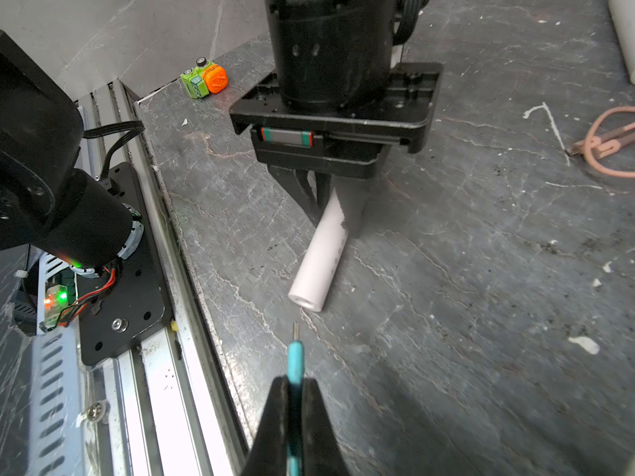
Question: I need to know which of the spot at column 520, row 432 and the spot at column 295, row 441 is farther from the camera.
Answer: The spot at column 520, row 432

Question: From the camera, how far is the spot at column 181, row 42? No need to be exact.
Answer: Approximately 17 inches

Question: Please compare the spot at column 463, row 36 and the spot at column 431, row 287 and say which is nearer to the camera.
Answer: The spot at column 431, row 287

